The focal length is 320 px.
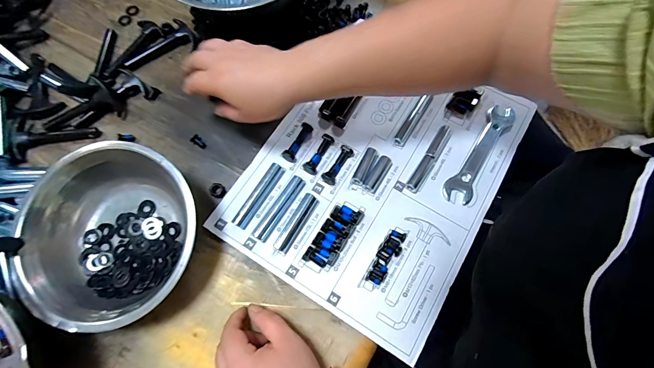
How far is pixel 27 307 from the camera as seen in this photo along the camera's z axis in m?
0.312

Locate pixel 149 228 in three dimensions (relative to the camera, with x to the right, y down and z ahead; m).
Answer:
(-0.209, 0.053, 0.380)

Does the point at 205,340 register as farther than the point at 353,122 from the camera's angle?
No

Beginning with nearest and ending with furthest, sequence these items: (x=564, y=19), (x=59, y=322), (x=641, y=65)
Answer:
(x=641, y=65) < (x=564, y=19) < (x=59, y=322)

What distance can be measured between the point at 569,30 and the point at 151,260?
0.443m

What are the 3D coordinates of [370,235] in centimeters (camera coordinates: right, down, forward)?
(5.1, 6.1, 38.1)

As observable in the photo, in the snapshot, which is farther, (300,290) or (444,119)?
(444,119)

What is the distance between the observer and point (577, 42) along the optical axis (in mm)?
221

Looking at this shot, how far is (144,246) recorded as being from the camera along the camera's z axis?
0.376 m

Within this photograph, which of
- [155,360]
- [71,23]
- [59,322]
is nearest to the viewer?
[59,322]

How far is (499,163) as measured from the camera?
41.2cm

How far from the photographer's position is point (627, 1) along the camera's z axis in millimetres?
196

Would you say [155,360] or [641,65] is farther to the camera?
[155,360]

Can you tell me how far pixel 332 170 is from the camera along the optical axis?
15.54 inches

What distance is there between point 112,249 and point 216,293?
135mm

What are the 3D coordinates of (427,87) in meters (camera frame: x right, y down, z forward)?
(0.099, -0.095, 0.318)

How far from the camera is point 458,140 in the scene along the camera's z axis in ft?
1.385

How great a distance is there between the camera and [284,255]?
0.373 m

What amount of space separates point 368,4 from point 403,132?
0.225 m

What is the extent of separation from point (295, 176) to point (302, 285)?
12.9cm

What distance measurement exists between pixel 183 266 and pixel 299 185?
0.157m

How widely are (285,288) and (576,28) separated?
1.132 ft

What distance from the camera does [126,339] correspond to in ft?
1.155
